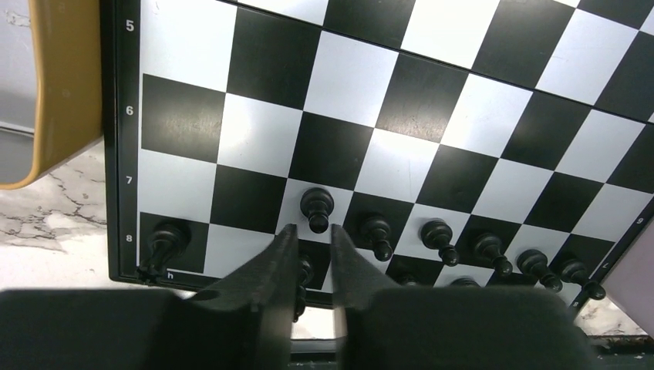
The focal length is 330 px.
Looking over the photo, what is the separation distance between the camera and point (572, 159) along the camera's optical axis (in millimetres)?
161

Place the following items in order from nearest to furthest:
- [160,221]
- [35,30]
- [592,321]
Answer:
[35,30] → [160,221] → [592,321]

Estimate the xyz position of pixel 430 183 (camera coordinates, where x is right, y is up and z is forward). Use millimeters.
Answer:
(48, 2, 160)

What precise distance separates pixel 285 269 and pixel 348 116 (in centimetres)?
7.4

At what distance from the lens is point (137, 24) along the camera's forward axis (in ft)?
0.39

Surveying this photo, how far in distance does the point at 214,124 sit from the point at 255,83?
25 millimetres

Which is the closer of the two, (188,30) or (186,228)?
(188,30)

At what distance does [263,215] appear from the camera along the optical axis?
6.29 inches

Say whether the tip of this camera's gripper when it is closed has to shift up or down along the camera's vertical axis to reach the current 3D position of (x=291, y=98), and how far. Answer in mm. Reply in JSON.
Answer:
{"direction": "up", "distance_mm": 56}

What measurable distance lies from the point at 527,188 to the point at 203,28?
0.533 ft

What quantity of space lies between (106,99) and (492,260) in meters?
0.19

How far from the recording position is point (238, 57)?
0.417 ft

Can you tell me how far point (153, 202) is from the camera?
0.15m

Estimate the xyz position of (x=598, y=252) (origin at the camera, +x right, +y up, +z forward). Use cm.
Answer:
(15.4, -3.7, 19.0)

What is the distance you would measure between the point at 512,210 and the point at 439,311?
0.16m

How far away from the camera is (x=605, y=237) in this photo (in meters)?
0.19

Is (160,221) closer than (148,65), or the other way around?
(148,65)

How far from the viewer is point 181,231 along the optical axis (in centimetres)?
15.9

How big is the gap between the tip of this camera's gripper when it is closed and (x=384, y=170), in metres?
0.04

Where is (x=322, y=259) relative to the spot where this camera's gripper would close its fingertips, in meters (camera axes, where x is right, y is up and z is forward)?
(0.003, -0.018, 0.025)

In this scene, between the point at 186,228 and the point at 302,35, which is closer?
the point at 302,35

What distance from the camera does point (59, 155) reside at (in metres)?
0.11

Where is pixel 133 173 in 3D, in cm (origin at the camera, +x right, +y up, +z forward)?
(-8.6, 0.7, 14.5)

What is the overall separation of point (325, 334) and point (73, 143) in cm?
17.9

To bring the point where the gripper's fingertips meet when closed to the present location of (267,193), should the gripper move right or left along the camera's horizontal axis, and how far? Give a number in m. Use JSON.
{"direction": "left", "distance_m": 0.022}

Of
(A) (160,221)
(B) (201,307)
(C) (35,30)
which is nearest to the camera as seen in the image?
(B) (201,307)

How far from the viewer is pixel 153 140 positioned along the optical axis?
0.14 m
